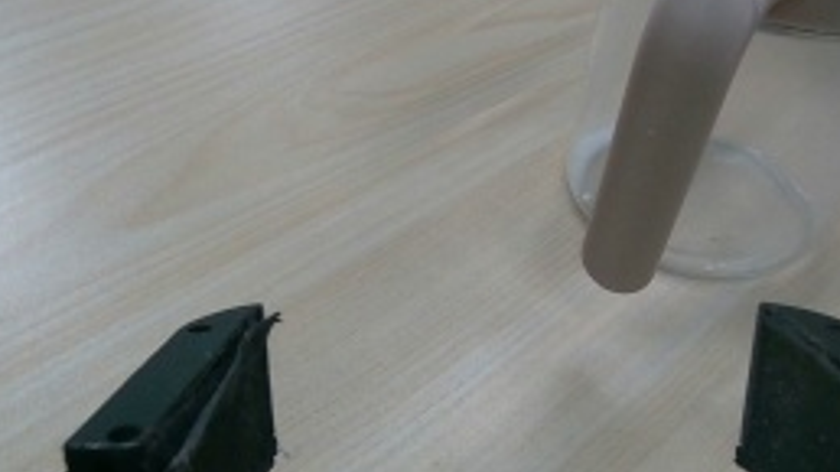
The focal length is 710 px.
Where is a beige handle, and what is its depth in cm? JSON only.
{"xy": [708, 8], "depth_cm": 12.2}
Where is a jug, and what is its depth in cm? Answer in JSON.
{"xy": [779, 11], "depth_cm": 13.5}
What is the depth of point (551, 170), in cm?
22.8
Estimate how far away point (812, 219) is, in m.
0.19
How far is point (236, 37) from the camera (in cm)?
27.1
